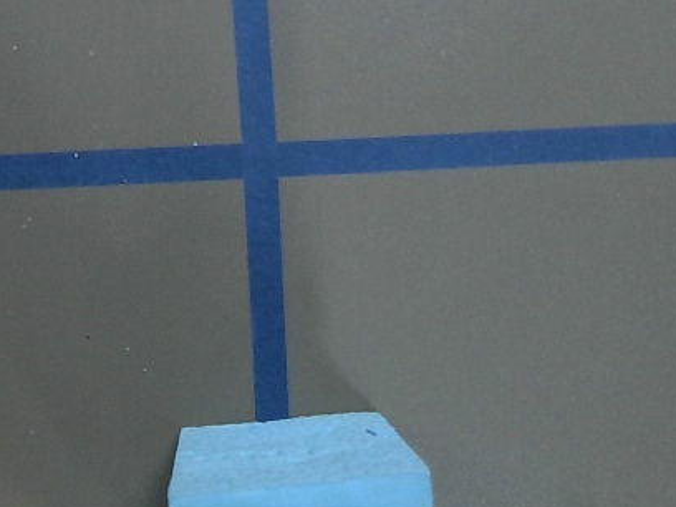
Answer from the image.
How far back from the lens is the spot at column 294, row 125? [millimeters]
Around 220 mm
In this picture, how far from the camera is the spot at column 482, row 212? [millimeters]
Around 229 mm
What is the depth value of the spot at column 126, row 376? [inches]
Around 8.5 in
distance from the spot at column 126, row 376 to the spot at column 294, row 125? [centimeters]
Around 8.6 cm
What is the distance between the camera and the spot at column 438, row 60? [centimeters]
Around 22.5 cm
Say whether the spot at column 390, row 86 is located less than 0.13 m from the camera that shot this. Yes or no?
No
